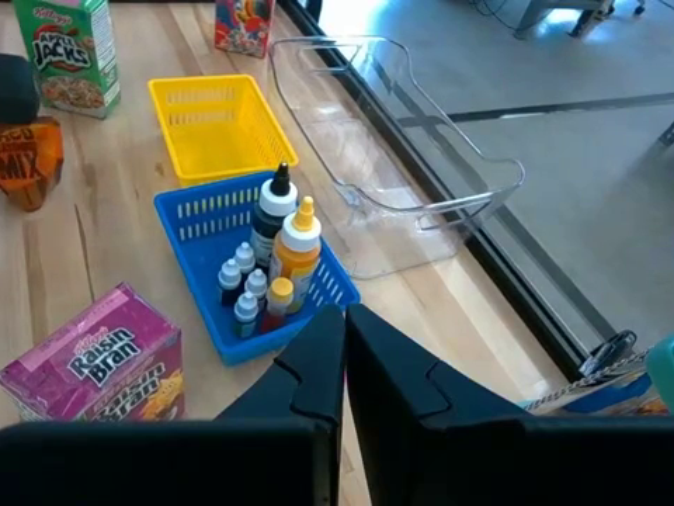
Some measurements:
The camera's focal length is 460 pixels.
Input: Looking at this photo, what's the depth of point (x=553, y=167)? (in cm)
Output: 216.4 cm.
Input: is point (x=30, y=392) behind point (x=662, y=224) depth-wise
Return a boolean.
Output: False
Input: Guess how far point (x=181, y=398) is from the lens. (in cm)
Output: 28.5 cm.
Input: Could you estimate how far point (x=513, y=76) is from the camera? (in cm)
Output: 266.5 cm.
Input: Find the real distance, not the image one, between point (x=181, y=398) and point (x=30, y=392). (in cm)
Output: 10.7 cm.
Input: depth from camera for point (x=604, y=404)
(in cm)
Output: 29.3 cm.
